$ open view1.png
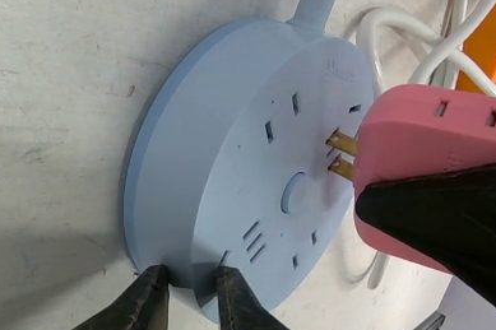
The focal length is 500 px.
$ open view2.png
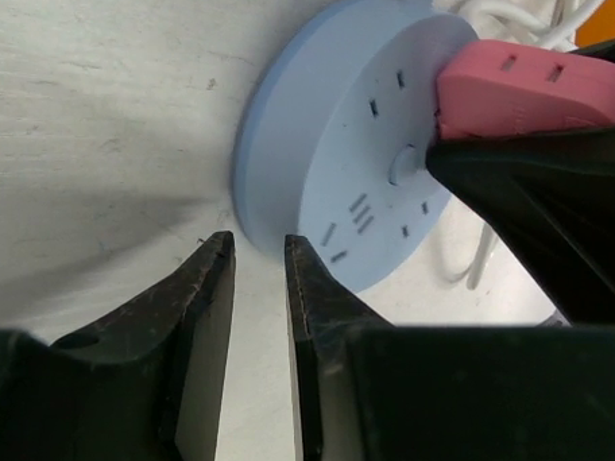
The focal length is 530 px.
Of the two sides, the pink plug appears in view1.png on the right.
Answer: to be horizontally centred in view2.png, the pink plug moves left.
